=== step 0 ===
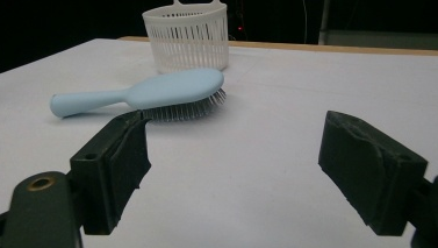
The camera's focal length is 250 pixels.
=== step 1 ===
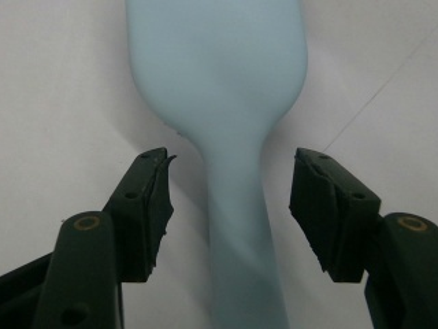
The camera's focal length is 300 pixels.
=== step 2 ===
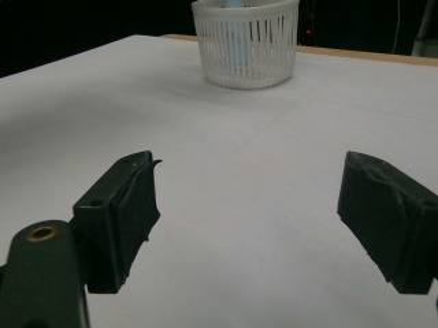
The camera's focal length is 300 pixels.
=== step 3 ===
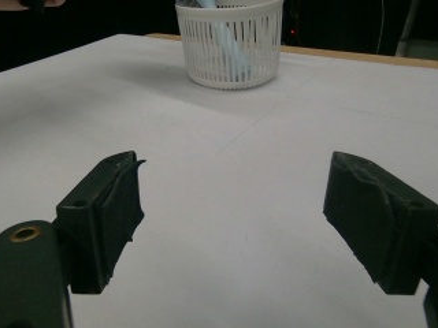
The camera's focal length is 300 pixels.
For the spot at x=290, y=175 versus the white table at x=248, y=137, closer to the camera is the spot at x=290, y=175.
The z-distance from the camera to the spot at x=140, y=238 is 7.5 inches.
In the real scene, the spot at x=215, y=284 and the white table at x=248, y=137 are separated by 5.9 inches, point to point.
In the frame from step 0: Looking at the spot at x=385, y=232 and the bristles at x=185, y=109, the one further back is the bristles at x=185, y=109.
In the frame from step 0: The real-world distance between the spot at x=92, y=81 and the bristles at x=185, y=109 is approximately 8.8 inches.
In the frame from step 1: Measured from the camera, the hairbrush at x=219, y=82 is 3.6 inches away.
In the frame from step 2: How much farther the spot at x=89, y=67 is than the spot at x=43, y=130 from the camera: 7.0 inches.
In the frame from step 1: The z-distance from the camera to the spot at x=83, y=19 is 6.0 inches.
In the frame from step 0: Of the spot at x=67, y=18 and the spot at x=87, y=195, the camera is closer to the spot at x=87, y=195.
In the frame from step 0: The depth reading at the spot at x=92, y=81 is 16.6 inches.
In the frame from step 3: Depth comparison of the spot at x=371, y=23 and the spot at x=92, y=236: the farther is the spot at x=371, y=23.
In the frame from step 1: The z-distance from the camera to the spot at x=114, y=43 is 5.9 inches.
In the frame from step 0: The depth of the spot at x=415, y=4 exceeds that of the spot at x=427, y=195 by 49.0 inches.
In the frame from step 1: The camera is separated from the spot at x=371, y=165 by 5.6 inches.
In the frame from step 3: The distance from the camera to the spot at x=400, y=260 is 2.9 inches.
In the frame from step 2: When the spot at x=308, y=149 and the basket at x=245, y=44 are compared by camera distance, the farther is the basket at x=245, y=44.
